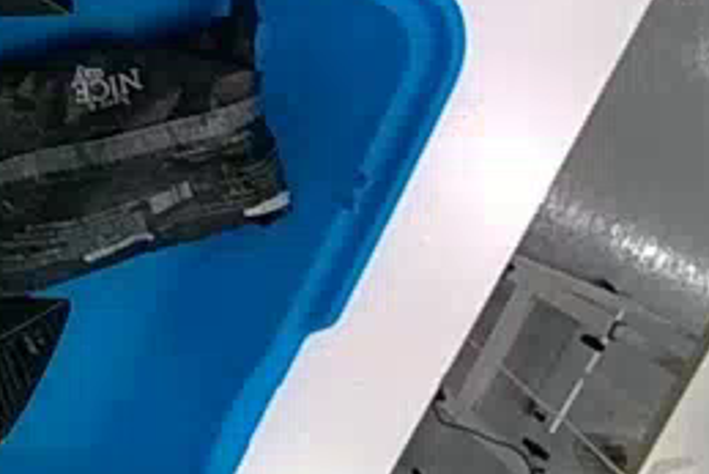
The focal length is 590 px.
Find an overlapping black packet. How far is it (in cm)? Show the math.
Position in the image: (86, 154)
Opposite edges: (64, 47), (116, 260)
Span in the image = sqrt((116 - 64)**2 + (260 - 47)**2) = 219 px
Actual span ~ 7.2 cm
Distance = focal length * actual span / span in the image = 590 * 7.2 / 219 = 19.4 cm
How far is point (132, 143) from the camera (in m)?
0.19
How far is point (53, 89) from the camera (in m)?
0.18
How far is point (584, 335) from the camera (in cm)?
93.3
